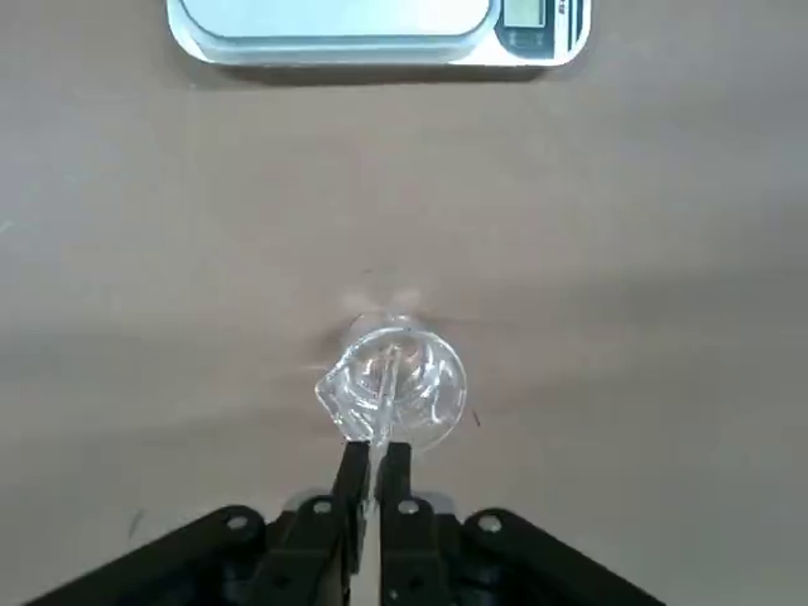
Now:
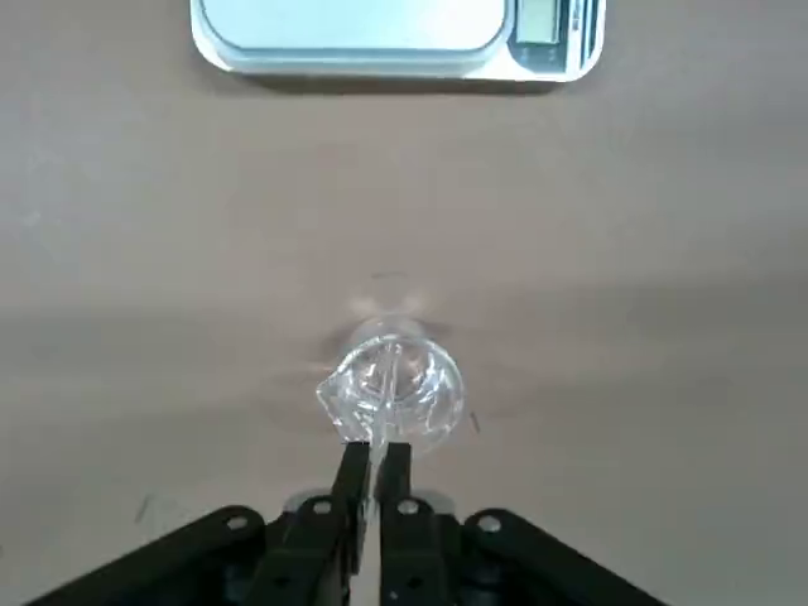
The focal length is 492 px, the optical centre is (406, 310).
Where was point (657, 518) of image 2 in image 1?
[663, 508]
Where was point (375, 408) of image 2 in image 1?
[374, 407]
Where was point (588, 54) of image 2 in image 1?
[576, 38]
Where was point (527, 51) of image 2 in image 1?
[514, 35]
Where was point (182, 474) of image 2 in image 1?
[174, 485]
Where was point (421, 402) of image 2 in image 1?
[421, 397]
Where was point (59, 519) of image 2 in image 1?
[46, 539]
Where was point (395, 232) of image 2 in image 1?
[387, 226]
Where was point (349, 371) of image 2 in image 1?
[346, 369]
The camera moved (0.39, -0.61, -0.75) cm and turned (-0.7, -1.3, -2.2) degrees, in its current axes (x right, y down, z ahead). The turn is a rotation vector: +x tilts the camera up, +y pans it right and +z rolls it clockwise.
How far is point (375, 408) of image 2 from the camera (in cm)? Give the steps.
Same point in image 1: (374, 407)
Lens distortion: small
Without the rotation = (374, 407) rotated by (0.7, 1.3, 2.2) degrees = (382, 400)
Disparity in y = 400 - 408 = -8 px, too small to triangulate
Estimated depth ≈ 21.9 cm
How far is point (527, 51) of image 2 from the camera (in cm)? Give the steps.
Same point in image 1: (514, 35)
Lens distortion: small
Without the rotation = (514, 35) rotated by (0.7, 1.3, 2.2) degrees = (537, 30)
Disparity in y = 30 - 51 = -21 px
Pixels from centre = 30 - 310 = -280 px
Depth = (focal length · move down - pixels from centre · move ahead) / disparity = (492 · (-0.61) - (-280) · (-0.75)) / (-21) = (-300.12 - 210) / (-21) = -510.12 / (-21) = 24.3 cm
